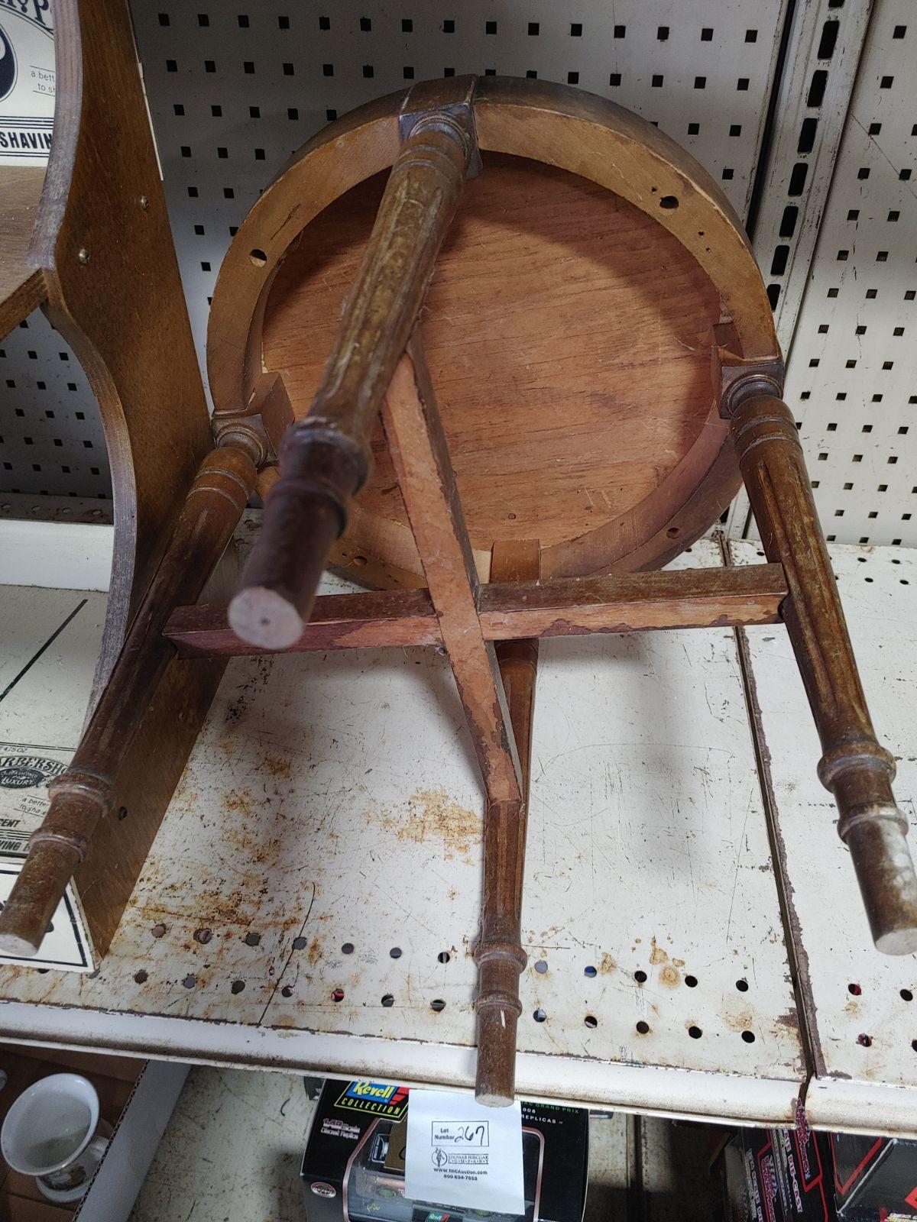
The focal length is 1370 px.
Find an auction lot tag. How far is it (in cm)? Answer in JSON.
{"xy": [464, 1152], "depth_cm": 85.0}
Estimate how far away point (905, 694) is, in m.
0.973
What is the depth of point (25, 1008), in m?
0.817
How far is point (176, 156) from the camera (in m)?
0.967
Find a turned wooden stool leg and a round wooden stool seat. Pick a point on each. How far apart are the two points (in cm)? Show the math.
Turned wooden stool leg: at (356, 380), depth ≈ 58.7 cm
Round wooden stool seat: at (523, 330), depth ≈ 89.2 cm
Difference across the image ≈ 12.0 cm
Depth difference = 89.2 − 58.7 = 30.5 cm
Straight-line distance = √(difference across the image² + depth difference²) = √(12.0² + 30.5²) = 32.8 cm
